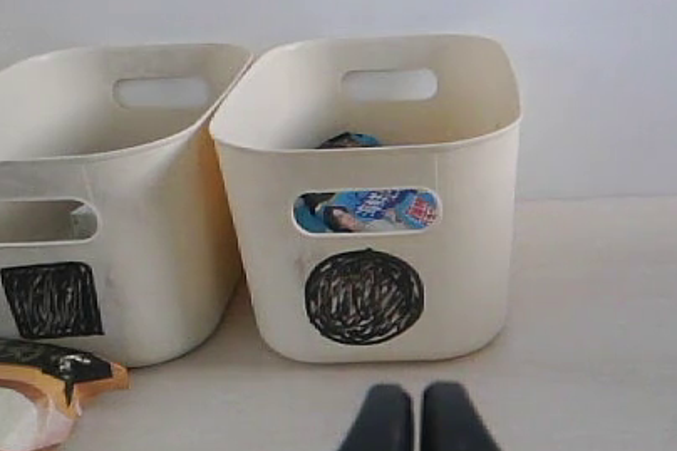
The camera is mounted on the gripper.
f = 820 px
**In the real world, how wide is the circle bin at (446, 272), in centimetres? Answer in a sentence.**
Edge to edge, the circle bin at (446, 272) spans 16.1 centimetres.

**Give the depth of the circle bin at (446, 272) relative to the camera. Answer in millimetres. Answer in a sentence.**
From the viewpoint of this photo, the circle bin at (446, 272) is 472 millimetres away.

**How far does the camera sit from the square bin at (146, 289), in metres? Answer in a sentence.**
Seen from the camera, the square bin at (146, 289) lies at a depth of 0.485 metres.

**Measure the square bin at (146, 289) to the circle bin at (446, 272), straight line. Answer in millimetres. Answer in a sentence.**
Measured point to point, the square bin at (146, 289) and the circle bin at (446, 272) are 176 millimetres apart.

